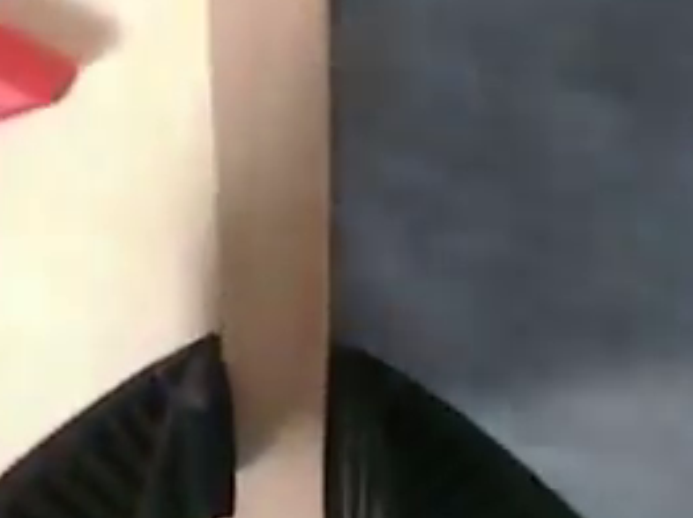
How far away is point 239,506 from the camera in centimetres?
12.2

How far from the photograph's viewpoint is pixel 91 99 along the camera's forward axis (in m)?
0.110

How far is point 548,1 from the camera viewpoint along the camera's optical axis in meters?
0.100

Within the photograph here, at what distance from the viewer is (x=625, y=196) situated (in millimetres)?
109

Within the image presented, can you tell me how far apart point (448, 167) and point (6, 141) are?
0.042 m

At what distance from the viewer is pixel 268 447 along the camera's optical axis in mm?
119

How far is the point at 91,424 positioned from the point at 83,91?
0.099ft

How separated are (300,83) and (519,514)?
4.0 cm

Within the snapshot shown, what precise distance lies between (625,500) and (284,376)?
39mm

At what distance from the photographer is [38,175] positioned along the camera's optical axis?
0.114m

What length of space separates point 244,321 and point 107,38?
29mm

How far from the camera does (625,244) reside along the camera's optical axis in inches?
4.39

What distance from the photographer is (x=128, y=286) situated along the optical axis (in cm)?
12.0

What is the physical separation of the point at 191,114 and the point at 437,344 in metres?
0.033

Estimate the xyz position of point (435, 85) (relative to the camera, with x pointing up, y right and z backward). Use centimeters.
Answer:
(1.5, 0.8, -10.4)

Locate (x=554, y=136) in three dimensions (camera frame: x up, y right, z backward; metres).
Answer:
(0.011, 0.018, -0.106)

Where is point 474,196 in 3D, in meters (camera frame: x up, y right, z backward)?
(0.006, 0.012, -0.110)

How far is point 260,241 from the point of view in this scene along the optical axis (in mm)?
108
